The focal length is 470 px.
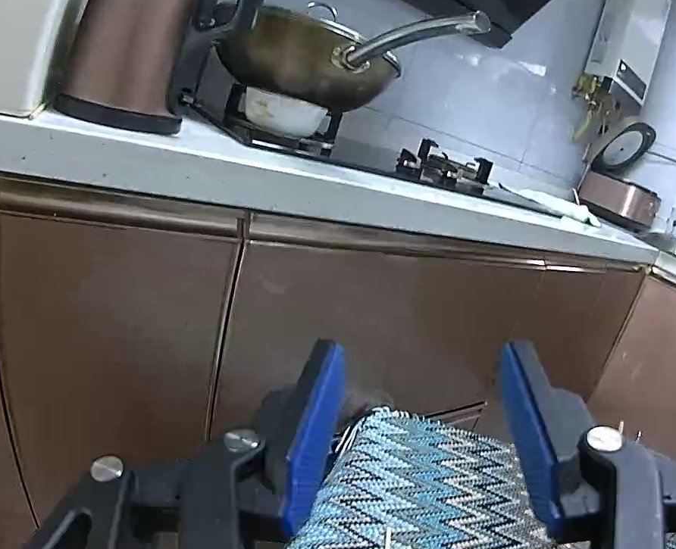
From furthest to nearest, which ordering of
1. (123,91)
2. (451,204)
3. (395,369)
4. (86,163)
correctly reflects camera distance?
(395,369) > (451,204) > (123,91) > (86,163)

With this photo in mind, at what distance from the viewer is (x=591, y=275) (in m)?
0.91

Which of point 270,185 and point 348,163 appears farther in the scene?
point 348,163

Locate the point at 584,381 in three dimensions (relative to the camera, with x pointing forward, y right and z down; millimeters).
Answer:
(1176, 691, 324)

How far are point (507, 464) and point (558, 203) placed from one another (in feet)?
2.31

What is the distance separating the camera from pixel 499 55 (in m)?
1.22

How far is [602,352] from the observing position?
116.5 cm

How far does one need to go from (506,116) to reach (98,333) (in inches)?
52.01

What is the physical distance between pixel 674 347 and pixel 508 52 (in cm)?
101.2

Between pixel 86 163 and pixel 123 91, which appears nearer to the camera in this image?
pixel 86 163

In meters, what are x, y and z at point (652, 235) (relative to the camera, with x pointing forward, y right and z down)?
(1.167, 0.939, -0.103)

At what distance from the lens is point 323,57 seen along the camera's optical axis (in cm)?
57.8

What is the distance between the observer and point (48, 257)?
0.37 meters

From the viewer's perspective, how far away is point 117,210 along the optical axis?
1.271 feet

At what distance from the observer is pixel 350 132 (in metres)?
1.12

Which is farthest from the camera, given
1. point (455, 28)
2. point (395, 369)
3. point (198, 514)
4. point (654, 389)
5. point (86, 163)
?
point (654, 389)

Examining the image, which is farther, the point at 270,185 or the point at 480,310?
the point at 480,310

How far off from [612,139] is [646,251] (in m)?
0.65

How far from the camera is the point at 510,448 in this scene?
0.67m

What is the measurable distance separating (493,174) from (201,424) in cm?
121.6

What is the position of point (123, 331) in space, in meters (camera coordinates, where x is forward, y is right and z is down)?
(0.442, -0.222, 0.061)

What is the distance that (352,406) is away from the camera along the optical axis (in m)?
0.68

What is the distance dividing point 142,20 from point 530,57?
1296mm
